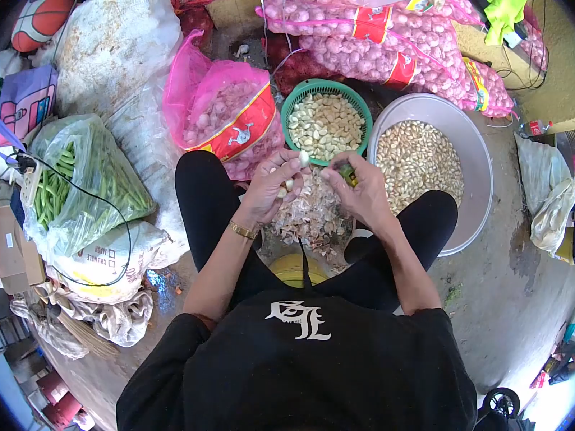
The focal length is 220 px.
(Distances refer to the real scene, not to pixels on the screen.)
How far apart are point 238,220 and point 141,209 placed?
309mm

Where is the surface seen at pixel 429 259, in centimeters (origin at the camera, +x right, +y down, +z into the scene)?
(30.2, 9.5, 39.9)

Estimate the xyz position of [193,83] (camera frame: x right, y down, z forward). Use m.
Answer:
(-0.259, -0.360, 0.491)

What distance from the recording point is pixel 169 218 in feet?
1.870

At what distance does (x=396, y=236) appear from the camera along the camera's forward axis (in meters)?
0.306

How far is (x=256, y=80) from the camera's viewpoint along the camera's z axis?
514 mm

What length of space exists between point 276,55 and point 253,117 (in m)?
0.398

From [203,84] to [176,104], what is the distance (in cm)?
9.6

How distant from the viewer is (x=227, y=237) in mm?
346

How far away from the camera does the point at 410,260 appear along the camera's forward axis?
310 mm

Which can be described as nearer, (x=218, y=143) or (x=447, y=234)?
(x=447, y=234)

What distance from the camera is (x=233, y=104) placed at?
1.795 feet

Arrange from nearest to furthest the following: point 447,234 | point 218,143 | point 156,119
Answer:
point 447,234
point 156,119
point 218,143

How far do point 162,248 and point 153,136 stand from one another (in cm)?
34.8

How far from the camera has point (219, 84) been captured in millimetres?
530

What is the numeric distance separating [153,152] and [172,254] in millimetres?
360

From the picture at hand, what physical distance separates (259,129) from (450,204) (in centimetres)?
49.1

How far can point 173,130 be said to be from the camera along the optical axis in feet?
1.634

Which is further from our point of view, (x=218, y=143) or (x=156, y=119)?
(x=218, y=143)

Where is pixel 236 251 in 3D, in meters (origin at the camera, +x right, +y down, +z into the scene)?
(-0.082, 0.058, 0.346)

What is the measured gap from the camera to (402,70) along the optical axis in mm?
576

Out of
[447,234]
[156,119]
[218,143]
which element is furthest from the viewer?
[218,143]
